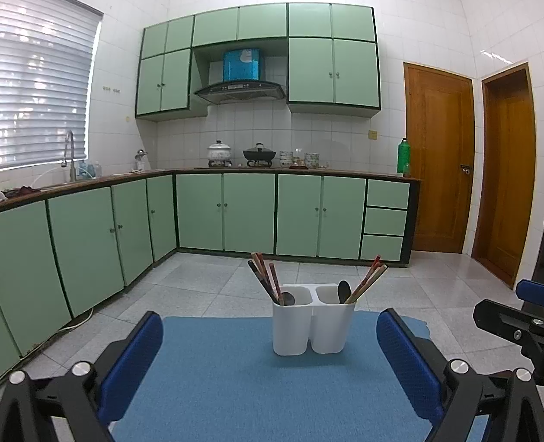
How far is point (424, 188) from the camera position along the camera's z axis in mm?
2450

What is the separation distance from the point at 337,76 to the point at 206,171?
4.565 ft

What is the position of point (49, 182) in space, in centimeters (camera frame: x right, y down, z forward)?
(-155.8, -29.5, 135.7)

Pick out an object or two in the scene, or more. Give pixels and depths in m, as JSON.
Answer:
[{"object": "blue mat", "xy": [252, 408], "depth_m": 0.335}, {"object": "white two-compartment utensil holder", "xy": [313, 322], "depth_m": 0.450}, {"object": "dark spoon", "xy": [288, 298], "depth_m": 0.433}]

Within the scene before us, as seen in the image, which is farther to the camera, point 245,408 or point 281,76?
point 281,76

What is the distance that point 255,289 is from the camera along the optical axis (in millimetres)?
1781

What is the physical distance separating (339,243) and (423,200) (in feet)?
3.795

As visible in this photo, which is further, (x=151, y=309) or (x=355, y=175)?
(x=355, y=175)

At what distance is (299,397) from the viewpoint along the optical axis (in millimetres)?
361

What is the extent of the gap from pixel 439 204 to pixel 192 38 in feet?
10.003

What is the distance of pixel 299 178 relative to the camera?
6.936 ft

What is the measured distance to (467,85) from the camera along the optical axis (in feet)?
6.833

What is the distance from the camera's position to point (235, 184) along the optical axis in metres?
2.218

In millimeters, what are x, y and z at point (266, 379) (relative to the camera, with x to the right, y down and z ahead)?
(-10, 273, 402)

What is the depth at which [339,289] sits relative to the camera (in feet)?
1.592

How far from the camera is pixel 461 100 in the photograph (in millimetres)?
2146

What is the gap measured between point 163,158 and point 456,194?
3.329 metres

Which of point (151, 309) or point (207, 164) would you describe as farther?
point (207, 164)
